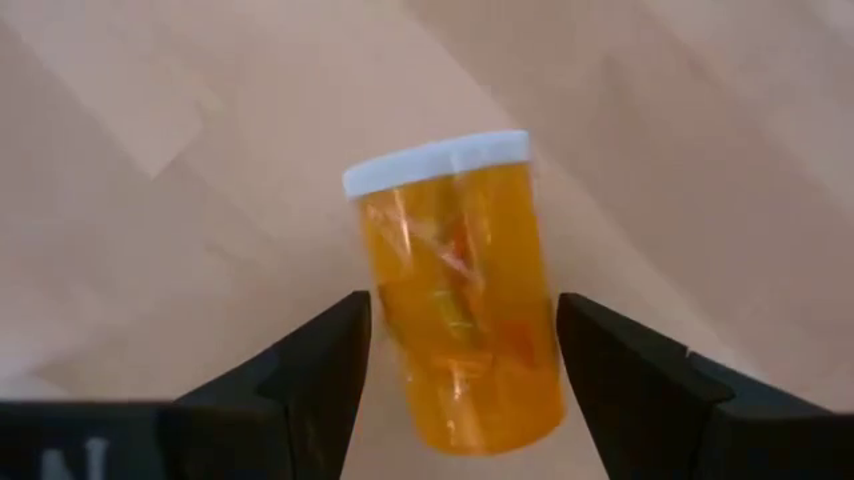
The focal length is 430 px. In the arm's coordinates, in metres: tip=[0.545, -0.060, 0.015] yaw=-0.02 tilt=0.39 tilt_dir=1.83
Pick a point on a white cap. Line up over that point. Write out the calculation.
White cap: at (434, 159)
Spot straight below the gripper: (469, 314)
Gap right in the image: about -0.007 m
Gap up in the image: about 0.035 m
Image right, in the arm's axes = (cos(yaw), sin(yaw)) = (cos(-0.02), sin(-0.02)) = (1.000, -0.020)
Image up, in the arm's axes = (-sin(yaw), cos(yaw)) = (0.020, 1.000)
Move = gap right * image right + gap up * image up = -0.007 * (1.000, -0.020) + 0.035 * (0.020, 1.000) = (-0.006, 0.035) m
New position = tip + move = (0.545, -0.060) + (-0.006, 0.035) = (0.539, -0.025) m
Distance to move = sqrt((-0.006)^2 + 0.035^2) = 0.036 m
Lined up before moving (within 0.02 m)? 0.036 >= 0.02, so no
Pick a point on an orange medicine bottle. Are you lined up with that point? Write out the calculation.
Orange medicine bottle: at (459, 294)
Spot straight below the gripper: (469, 314)
Gap right in the image: about -0.002 m
Gap up in the image: about 0.007 m
Image right, in the arm's axes = (cos(yaw), sin(yaw)) = (cos(-0.02), sin(-0.02)) = (1.000, -0.020)
Image up, in the arm's axes = (-sin(yaw), cos(yaw)) = (0.020, 1.000)
Move = gap right * image right + gap up * image up = -0.002 * (1.000, -0.020) + 0.007 * (0.020, 1.000) = (-0.002, 0.007) m
New position = tip + move = (0.545, -0.060) + (-0.002, 0.007) = (0.543, -0.053) m
Distance to move = sqrt((-0.002)^2 + 0.007^2) = 0.007 m
Lined up (within 0.02 m)? 0.007 < 0.02, so yes
